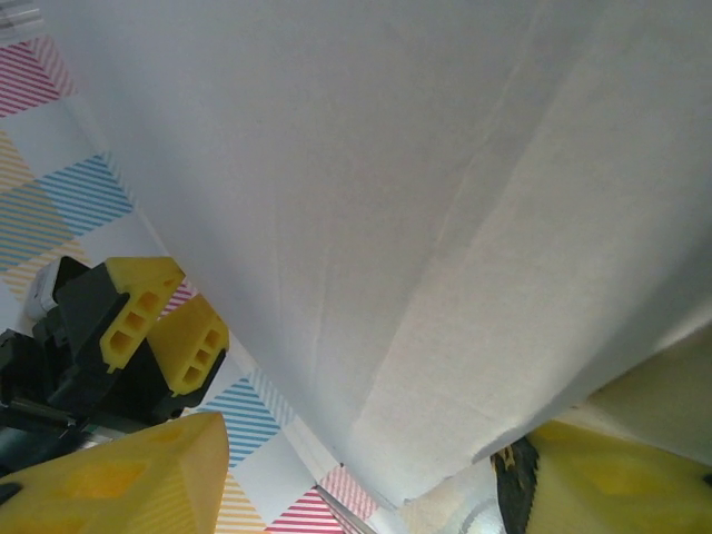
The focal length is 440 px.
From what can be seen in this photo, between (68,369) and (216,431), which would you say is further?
(68,369)

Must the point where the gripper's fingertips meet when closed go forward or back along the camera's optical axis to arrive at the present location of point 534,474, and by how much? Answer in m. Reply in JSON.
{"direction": "back", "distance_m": 0.021}

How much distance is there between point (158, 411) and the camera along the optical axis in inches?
9.34

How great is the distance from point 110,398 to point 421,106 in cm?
22.4

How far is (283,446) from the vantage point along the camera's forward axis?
0.58 meters

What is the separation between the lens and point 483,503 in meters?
0.14

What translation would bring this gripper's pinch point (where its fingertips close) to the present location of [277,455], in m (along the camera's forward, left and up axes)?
(0.478, 0.098, -0.210)

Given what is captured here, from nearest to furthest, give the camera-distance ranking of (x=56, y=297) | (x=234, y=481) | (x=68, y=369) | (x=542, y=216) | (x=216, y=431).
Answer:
(x=542, y=216), (x=216, y=431), (x=68, y=369), (x=56, y=297), (x=234, y=481)

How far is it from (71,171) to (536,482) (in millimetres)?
640

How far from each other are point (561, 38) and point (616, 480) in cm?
6.8

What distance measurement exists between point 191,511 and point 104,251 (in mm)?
557

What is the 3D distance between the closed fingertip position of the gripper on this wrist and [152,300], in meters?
0.17

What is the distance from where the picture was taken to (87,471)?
7.0 centimetres

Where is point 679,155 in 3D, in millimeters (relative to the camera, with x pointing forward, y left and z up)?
(46, -35, 12)

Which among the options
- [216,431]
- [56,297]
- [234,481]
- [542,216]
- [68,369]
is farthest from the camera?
[234,481]

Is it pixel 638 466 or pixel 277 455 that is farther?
pixel 277 455

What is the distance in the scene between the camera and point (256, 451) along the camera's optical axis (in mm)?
563

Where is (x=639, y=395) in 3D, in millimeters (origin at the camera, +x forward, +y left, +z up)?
(68, -45, -20)

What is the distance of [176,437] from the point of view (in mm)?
78

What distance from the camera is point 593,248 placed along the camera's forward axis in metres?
0.06

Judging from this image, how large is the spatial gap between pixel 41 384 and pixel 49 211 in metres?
0.42

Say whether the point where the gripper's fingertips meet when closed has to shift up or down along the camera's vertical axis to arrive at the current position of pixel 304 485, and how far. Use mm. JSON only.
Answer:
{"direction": "down", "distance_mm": 253}

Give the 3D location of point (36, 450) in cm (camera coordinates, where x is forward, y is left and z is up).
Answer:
(20.5, 14.9, -8.6)

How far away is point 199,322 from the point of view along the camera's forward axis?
0.26 m

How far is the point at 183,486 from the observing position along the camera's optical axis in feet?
0.23
